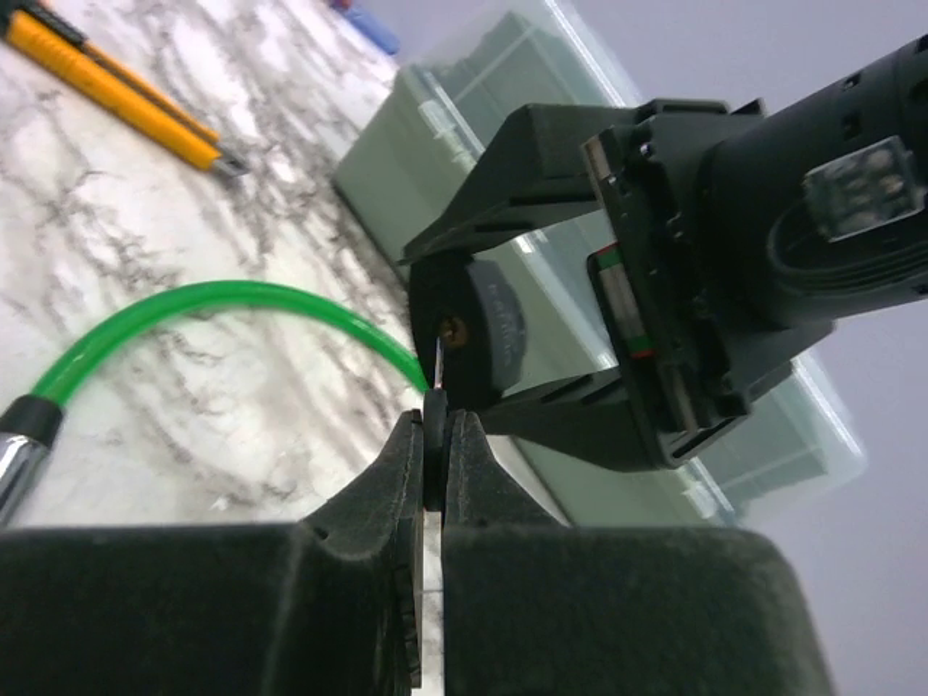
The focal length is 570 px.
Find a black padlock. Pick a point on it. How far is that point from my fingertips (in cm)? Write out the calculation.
Where the fingertips would meet: pixel (446, 426), depth ≈ 14.9 cm
Black padlock: pixel (461, 300), depth ≈ 19.8 cm
Forward = object depth − fingertip depth = 19.8 − 14.9 = 4.9 cm
Right of the fingertips ≈ 0.4 cm
Down from the fingertips ≈ -3.7 cm
Distance = √(forward² + right² + down²) = √(4.9² + 0.4² + (-3.7)²) = 6.2 cm
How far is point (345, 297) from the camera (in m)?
0.40
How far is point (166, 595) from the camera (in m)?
0.03
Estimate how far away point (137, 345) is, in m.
0.26
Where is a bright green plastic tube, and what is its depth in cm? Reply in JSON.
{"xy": [76, 366], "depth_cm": 22.3}
